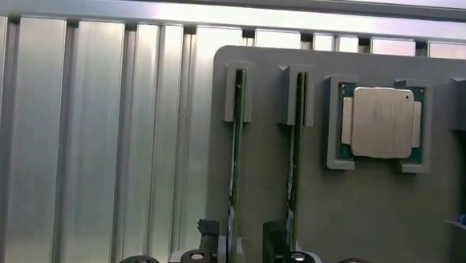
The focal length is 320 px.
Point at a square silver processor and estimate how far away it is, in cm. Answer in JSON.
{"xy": [382, 115], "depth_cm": 19.3}
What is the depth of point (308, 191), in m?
0.20
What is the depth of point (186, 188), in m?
0.21
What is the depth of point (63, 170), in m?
0.21
